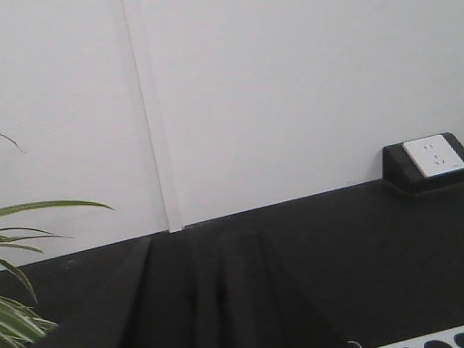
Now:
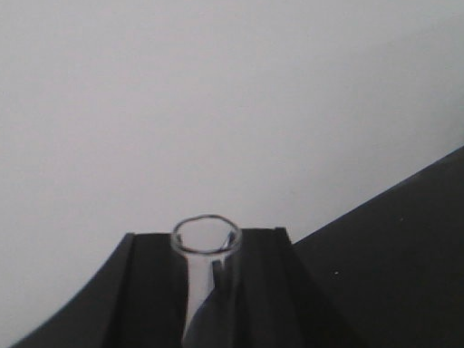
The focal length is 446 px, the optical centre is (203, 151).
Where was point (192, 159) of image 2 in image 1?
[381, 43]
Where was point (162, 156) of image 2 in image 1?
[351, 34]
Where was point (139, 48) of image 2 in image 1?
out of view
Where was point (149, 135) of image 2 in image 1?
[341, 10]
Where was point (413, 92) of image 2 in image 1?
out of view
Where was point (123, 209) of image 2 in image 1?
[303, 81]
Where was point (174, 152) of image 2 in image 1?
[364, 32]
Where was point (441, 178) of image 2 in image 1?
out of view
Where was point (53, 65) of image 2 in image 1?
out of view
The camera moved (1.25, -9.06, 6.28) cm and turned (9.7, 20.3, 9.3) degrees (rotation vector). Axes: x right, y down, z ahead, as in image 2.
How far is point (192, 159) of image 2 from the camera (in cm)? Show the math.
Match in image 1: (381, 43)
Lens distortion: small
Corrected for the turn = (381, 43) rotated by (-9.7, -20.3, -9.3) degrees = (200, 113)
Parallax in y = 113 − 159 = -46 px
Pixels from centre = 113 − 151 = -38 px
Depth = (focal length × move down − pixels from centre × move ahead) / parallax = (446 × (-9.06) − (-38) × 6.28) / (-46) = (-4040.76 − (-238.64)) / (-46) = -3802.12 / (-46) = 82.7 cm
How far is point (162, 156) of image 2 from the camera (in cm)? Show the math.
Match in image 1: (351, 34)
Lens distortion: small
Corrected for the turn = (351, 34) rotated by (-9.7, -20.3, -9.3) degrees = (173, 108)
Parallax in y = 108 − 156 = -48 px
Pixels from centre = 108 − 151 = -43 px
Depth = (focal length × move down − pixels from centre × move ahead) / parallax = (446 × (-9.06) − (-43) × 6.28) / (-48) = (-4040.76 − (-270.04)) / (-48) = -3770.72 / (-48) = 78.6 cm
